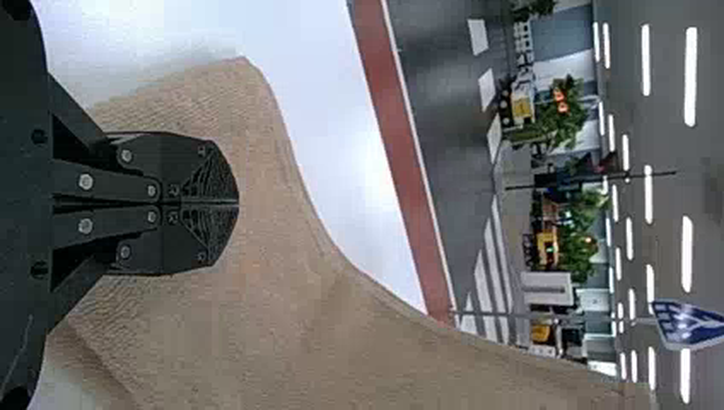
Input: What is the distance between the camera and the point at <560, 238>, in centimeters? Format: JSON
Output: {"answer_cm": 1068.4}
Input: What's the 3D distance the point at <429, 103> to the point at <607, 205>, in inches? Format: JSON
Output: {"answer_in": 487.8}
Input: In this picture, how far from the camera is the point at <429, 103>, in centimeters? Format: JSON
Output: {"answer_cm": 356.1}
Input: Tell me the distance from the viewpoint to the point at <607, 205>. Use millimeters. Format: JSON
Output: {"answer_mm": 12963}
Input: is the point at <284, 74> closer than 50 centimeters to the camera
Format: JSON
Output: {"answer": true}
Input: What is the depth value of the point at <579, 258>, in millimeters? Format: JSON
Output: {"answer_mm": 9783}
